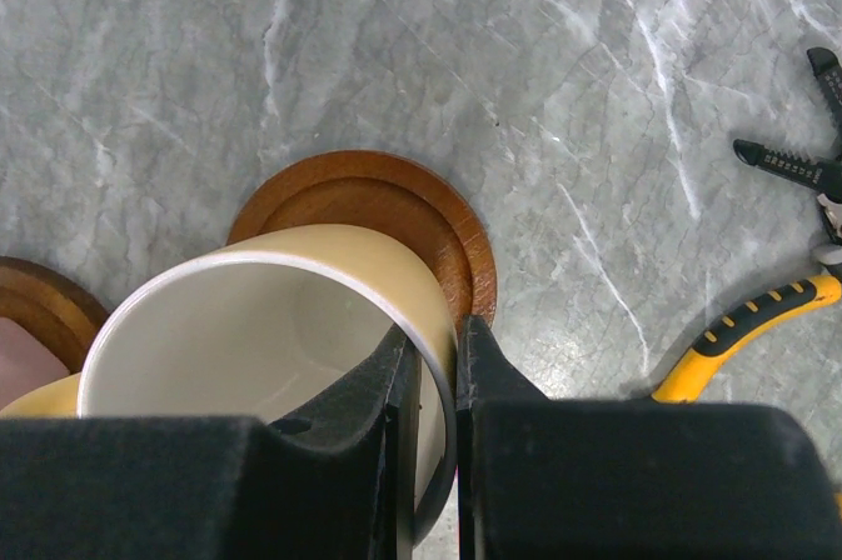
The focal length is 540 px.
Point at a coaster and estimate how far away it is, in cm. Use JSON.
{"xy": [359, 188], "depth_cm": 20.9}
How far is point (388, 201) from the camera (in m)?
0.21
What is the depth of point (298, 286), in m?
0.20
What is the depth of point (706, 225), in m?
0.22
